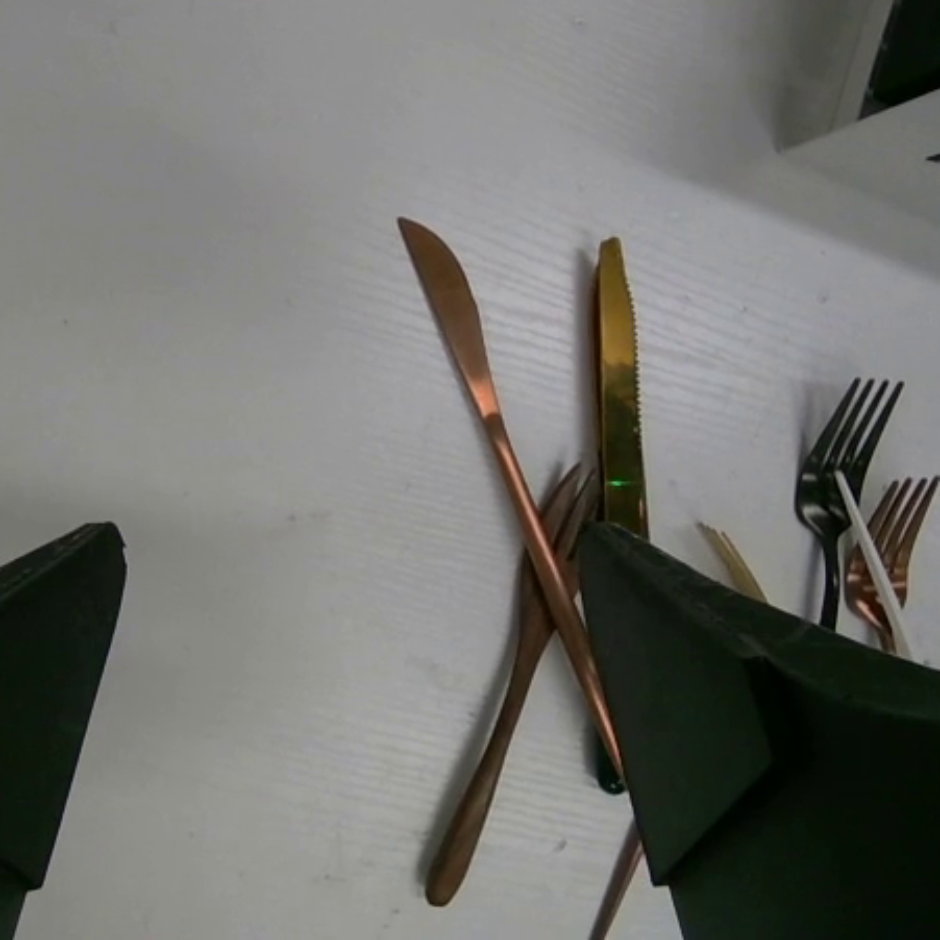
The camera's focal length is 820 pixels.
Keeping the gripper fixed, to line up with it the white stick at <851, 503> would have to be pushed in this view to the left.
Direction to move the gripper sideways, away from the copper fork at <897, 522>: left.
